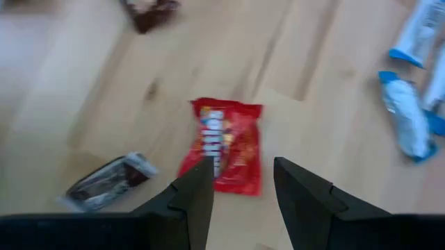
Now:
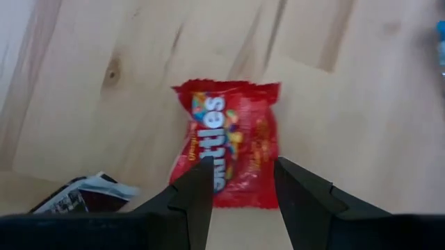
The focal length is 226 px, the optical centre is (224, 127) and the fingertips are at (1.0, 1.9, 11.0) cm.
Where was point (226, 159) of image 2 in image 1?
[221, 153]
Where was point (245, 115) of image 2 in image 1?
[236, 124]
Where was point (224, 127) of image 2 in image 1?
[221, 130]
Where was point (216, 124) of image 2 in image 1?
[215, 127]
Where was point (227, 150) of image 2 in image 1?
[222, 146]
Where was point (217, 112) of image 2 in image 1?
[217, 120]
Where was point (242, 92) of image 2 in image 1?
[235, 109]
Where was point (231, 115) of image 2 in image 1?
[227, 123]
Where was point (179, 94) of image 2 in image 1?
[192, 106]
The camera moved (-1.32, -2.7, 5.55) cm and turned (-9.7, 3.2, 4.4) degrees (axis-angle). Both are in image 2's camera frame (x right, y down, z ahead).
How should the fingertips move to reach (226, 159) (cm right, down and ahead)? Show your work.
Match in image 1: (221, 153)
Lens distortion: small
Corrected for the turn = (221, 153) rotated by (9.7, -3.2, -4.4) degrees = (209, 115)
Shift in y = 115 − 159 = -44 px
Pixels from centre = 115 − 127 = -12 px
Depth = (focal length × move down − pixels from centre × move ahead) ÷ shift = (226 × (-2.7) − (-12) × 5.55) ÷ (-44) = (-610.2 − (-66.6)) ÷ (-44) = -543.6 ÷ (-44) = 12.4 cm
Right of the camera = (x − centre x) × depth ÷ focal length = (226 − 224) × 12.4 ÷ 226 = 0.1 cm
Down from the camera = (y − centre y) × depth ÷ focal length = (159 − 127) × 12.4 ÷ 226 = 1.8 cm
Offset = (right, down, depth) − fingertips = (0.1, 1.8, 12.4) − (1.0, 1.9, 11.0) = (-0.9, -0.1, 1.4) cm
Between the fingers? maybe
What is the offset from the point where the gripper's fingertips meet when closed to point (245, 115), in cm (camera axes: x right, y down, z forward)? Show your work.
Match in image 1: (236, 124)
Lens distortion: small
Corrected for the turn = (236, 124) rotated by (9.7, -3.2, -4.4) degrees = (222, 85)
Shift in y = 85 − 115 = -30 px
Pixels from centre = 85 − 127 = -42 px
Depth = (focal length × move down − pixels from centre × move ahead) ÷ shift = (226 × (-2.7) − (-42) × 5.55) ÷ (-30) = (-610.2 − (-233.1)) ÷ (-30) = -377.1 ÷ (-30) = 12.6 cm
Right of the camera = (x − centre x) × depth ÷ focal length = (245 − 224) × 12.6 ÷ 226 = 1.2 cm
Down from the camera = (y − centre y) × depth ÷ focal length = (115 − 127) × 12.6 ÷ 226 = -0.7 cm
Offset = (right, down, depth) − fingertips = (1.2, -0.7, 12.6) − (1.0, 1.9, 11.0) = (0.2, -2.6, 1.6) cm
Between the fingers? no
